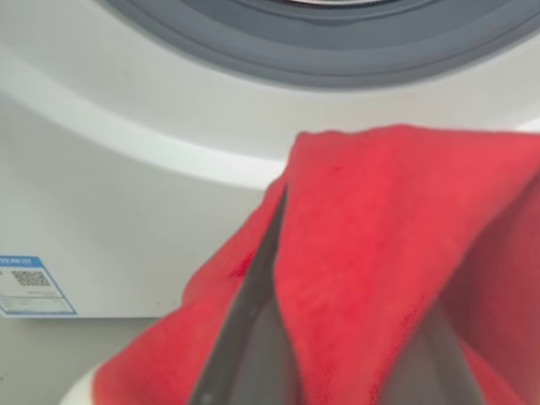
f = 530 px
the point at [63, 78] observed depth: 341 mm
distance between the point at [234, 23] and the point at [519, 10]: 167 mm
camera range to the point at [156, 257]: 466 mm
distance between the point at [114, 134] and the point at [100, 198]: 64 mm
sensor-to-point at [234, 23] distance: 315 mm
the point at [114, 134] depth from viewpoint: 360 mm
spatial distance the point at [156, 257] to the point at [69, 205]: 88 mm
